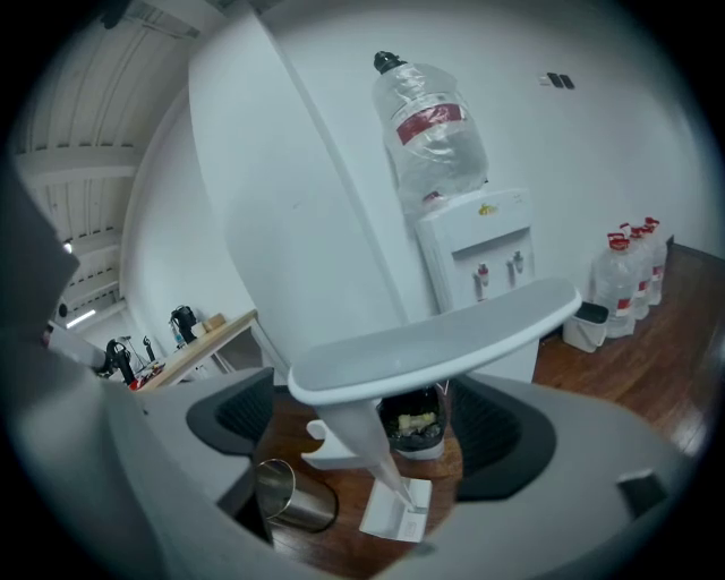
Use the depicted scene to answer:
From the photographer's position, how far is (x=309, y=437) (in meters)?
0.787

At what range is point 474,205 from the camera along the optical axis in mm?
346

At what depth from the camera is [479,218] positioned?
350mm

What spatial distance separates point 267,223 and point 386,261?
1.607 ft

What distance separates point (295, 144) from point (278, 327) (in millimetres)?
673

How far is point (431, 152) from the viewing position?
0.372 metres

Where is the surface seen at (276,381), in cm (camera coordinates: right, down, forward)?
(-69.5, 78.3, 122.4)

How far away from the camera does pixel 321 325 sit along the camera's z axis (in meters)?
0.608

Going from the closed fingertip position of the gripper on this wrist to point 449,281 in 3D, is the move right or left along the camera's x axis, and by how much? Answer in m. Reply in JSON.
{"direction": "right", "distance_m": 0.241}

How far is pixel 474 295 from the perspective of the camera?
17.26 inches

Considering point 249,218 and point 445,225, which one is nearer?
point 445,225

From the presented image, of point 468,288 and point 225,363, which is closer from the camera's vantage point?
point 468,288

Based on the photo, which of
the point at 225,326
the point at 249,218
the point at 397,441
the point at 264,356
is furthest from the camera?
the point at 264,356

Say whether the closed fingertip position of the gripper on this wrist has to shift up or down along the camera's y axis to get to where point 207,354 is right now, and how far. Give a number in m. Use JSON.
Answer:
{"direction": "down", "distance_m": 0.276}

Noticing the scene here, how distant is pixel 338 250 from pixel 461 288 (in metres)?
0.371

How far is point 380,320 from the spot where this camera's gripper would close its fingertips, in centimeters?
45.7

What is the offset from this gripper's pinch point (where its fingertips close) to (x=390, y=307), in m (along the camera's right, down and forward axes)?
(0.100, 0.013, 0.428)

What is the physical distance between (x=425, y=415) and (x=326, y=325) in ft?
1.953

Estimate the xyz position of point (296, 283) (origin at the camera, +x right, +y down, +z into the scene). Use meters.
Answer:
(-0.224, -0.011, 0.570)

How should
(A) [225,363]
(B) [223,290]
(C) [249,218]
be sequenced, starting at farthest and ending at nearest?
(A) [225,363], (B) [223,290], (C) [249,218]

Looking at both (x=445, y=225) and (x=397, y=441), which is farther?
(x=397, y=441)

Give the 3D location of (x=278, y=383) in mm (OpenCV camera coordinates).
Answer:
(-690, 807, 1229)

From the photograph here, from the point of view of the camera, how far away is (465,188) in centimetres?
39.9

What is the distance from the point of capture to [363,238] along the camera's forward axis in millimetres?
479

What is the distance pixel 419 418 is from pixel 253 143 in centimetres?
128.1

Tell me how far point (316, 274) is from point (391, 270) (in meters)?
0.343

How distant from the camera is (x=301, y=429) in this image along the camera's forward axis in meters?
0.855
